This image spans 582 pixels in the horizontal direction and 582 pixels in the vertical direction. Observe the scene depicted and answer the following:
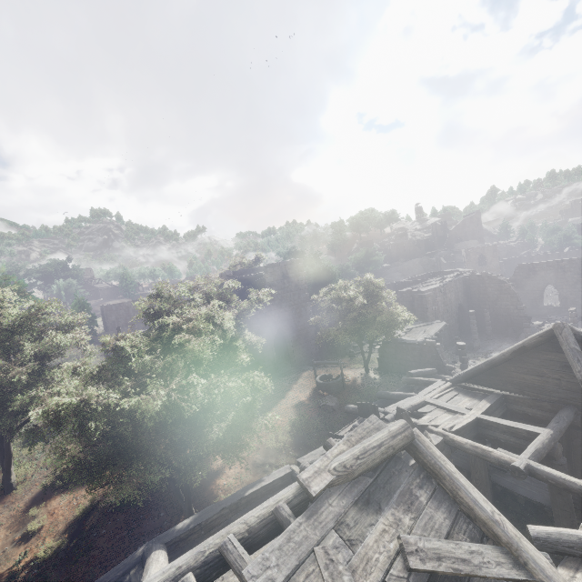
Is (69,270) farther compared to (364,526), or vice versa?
(69,270)

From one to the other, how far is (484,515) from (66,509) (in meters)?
16.3

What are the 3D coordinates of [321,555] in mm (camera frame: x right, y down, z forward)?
(396, 3431, 3779)

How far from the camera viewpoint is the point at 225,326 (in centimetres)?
1355

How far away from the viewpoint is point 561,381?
10992 millimetres

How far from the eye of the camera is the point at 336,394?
19766 mm

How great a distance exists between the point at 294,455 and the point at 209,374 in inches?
247

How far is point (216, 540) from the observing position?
396 cm

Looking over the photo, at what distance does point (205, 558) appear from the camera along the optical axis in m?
3.79

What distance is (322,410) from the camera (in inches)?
683

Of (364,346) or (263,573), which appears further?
(364,346)

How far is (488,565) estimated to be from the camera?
4082 millimetres

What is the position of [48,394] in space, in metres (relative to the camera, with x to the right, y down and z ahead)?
(-9.79, 4.17, 11.75)

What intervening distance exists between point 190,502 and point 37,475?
9700mm

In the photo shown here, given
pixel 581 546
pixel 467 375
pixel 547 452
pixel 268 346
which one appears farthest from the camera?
pixel 268 346

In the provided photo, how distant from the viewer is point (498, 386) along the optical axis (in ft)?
42.2

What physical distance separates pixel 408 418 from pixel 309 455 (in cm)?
385

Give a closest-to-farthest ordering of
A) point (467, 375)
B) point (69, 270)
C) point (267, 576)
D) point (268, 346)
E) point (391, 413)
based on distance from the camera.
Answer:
point (267, 576)
point (391, 413)
point (467, 375)
point (268, 346)
point (69, 270)

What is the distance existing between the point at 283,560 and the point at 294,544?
23 cm

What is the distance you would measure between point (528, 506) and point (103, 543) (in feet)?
54.4

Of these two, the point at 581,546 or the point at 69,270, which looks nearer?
the point at 581,546

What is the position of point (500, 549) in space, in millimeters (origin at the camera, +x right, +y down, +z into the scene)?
(3118, 3848, 4328)

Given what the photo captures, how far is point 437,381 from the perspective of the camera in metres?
14.9
